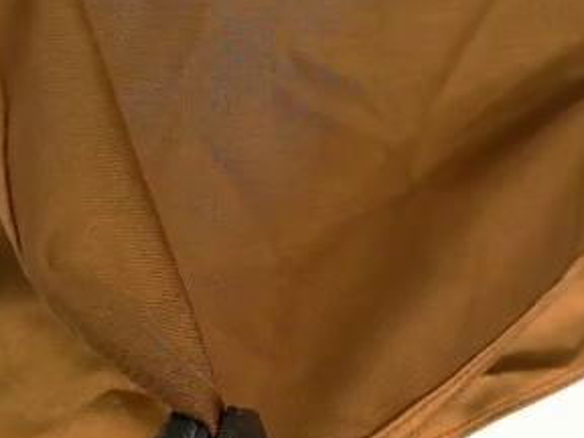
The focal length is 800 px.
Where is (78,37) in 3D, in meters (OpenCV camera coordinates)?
(-0.052, -0.044, 0.199)

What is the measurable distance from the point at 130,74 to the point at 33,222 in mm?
52

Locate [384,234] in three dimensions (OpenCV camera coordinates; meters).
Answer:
(0.030, 0.006, 0.265)

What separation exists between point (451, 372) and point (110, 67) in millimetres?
152

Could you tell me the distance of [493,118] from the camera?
0.276 metres

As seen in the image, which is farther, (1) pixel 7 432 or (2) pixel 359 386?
(2) pixel 359 386

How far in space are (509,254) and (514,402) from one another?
63 mm

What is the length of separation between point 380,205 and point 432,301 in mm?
38

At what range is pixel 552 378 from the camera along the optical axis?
12.22 inches

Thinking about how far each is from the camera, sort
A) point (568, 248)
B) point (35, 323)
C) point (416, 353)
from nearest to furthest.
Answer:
point (35, 323) < point (416, 353) < point (568, 248)

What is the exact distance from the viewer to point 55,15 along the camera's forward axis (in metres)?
0.195

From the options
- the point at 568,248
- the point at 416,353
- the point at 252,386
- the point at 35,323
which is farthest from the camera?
the point at 568,248

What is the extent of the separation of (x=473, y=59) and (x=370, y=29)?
0.041 m

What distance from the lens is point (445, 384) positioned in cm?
27.3

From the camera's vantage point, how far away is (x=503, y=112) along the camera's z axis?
0.277 meters

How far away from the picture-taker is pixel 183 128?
0.222 meters

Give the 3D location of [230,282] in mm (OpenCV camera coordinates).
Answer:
(-19, 19, 237)

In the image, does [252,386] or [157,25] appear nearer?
[157,25]

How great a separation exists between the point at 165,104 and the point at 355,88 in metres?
0.060

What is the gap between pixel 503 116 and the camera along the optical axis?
27.8cm

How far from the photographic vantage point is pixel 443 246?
272 millimetres

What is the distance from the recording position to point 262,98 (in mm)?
232

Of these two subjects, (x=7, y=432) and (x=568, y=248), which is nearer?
(x=7, y=432)
